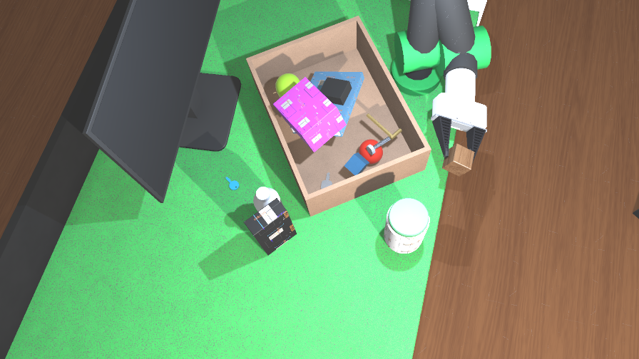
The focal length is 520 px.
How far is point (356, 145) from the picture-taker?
129.1cm

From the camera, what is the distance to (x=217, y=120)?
4.386ft

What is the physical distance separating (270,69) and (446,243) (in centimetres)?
104.3

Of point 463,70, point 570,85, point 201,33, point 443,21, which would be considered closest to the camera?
point 443,21

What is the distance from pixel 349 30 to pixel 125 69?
1.951 feet

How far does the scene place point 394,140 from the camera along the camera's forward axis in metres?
1.29

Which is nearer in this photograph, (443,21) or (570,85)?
(443,21)

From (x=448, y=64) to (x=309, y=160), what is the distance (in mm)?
399

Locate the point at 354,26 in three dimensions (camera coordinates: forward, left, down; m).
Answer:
(1.307, -0.089, -0.385)

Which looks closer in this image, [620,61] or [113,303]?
[113,303]

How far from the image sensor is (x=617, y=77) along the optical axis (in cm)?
219.1

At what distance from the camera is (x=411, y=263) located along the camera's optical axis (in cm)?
117.8

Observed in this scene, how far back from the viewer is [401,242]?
1.09m

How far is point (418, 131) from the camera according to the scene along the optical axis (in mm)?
1164

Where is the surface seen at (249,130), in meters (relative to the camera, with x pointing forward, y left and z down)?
(1.331, 0.180, -0.125)

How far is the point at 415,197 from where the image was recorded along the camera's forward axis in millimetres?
1234

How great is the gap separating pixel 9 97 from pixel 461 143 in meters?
2.03
